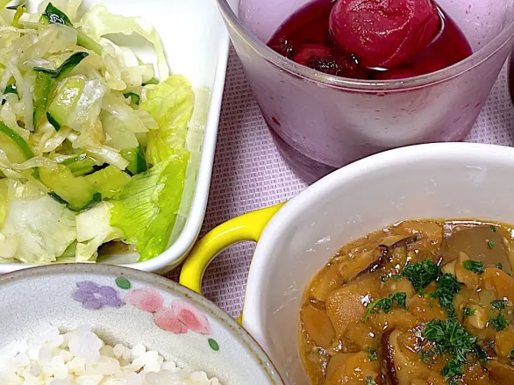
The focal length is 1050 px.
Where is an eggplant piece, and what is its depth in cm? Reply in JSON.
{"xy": [475, 245], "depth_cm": 30.9}
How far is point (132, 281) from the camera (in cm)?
25.9
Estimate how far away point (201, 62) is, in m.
0.341
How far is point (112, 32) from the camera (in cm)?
34.1
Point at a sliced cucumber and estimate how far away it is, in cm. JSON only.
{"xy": [68, 187], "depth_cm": 30.7}
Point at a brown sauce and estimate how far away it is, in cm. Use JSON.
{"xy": [487, 360], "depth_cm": 28.5}
